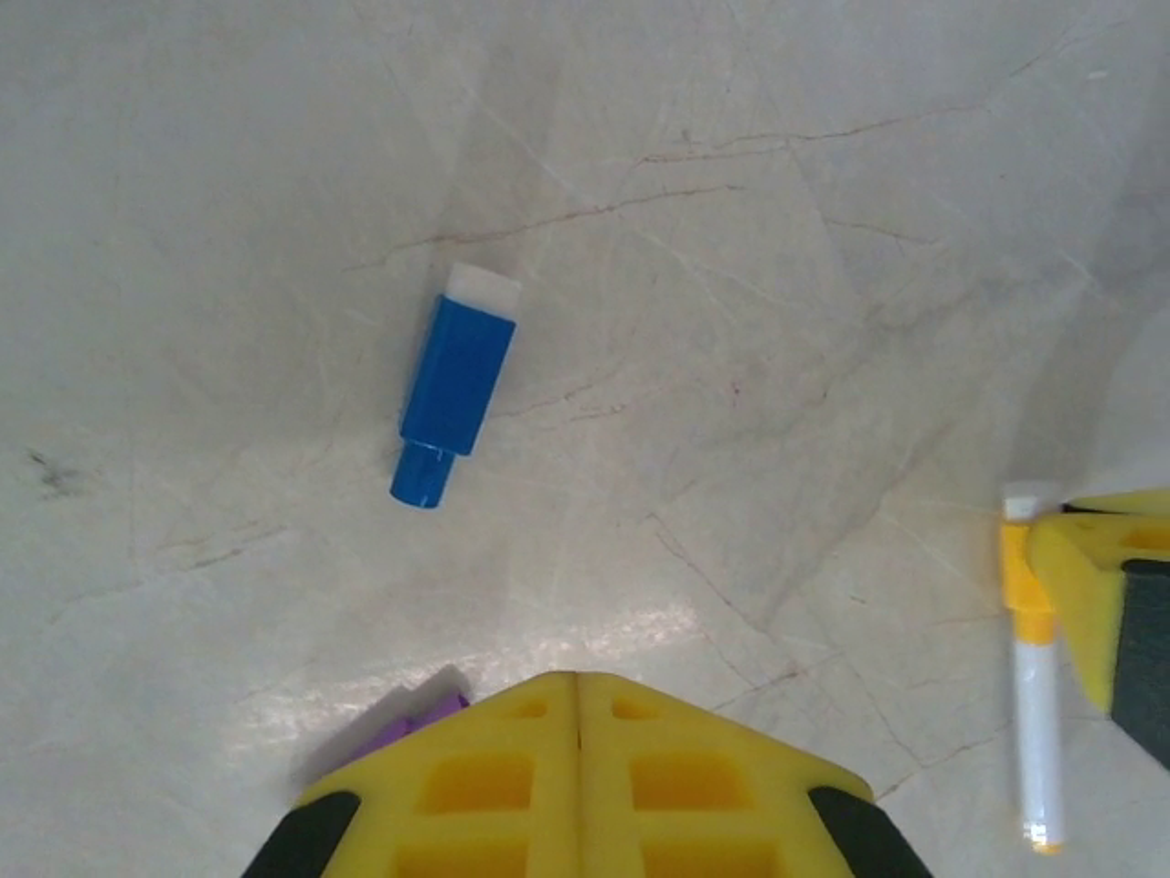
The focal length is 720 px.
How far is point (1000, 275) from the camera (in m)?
0.156
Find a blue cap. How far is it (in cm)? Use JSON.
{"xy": [425, 465], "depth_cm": 12.1}
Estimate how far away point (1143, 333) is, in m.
0.173
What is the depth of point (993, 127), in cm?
14.6
